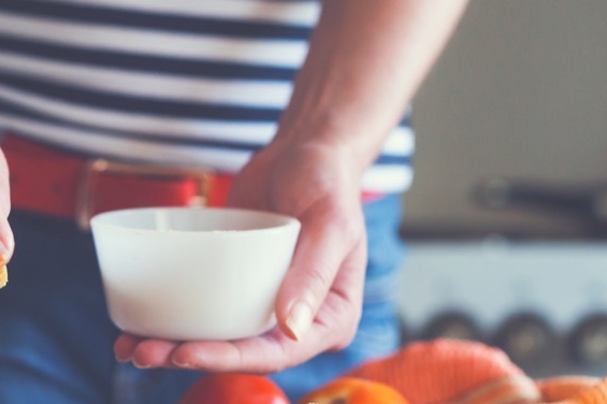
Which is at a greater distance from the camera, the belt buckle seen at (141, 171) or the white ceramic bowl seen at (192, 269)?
The farther one is the belt buckle.
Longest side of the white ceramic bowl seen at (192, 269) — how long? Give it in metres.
It measures roughly 0.079 metres.
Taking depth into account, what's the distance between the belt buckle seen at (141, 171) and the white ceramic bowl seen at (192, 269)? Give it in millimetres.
approx 199 millimetres
